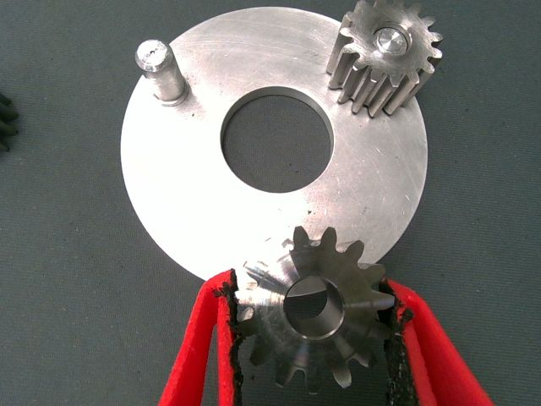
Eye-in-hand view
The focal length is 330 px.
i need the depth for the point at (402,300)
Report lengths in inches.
about 3.2 in
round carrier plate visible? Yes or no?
yes
